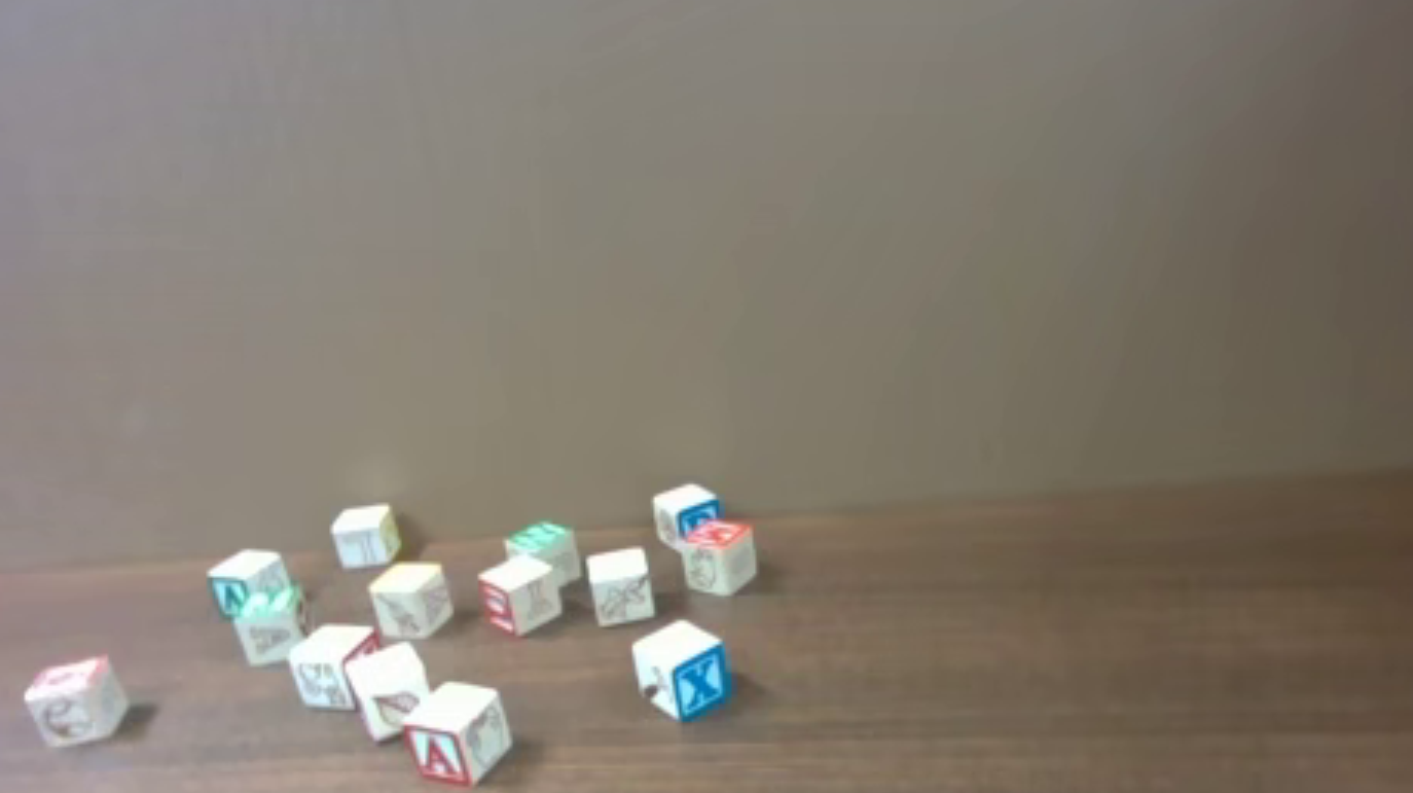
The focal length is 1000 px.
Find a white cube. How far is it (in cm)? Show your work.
Pixel: (78, 701)
Edge pixels: (61, 666), (94, 739)
Span in pixels = √((94 − 61)² + (739 − 666)²) = 80 px
Real span ≈ 3.9 cm
Distance from the camera = focal length × real span / span in pixels = 1000 × 3.9 / 80 = 48.8 cm
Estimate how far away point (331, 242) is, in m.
0.592
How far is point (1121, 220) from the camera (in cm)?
55.6
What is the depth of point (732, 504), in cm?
64.9
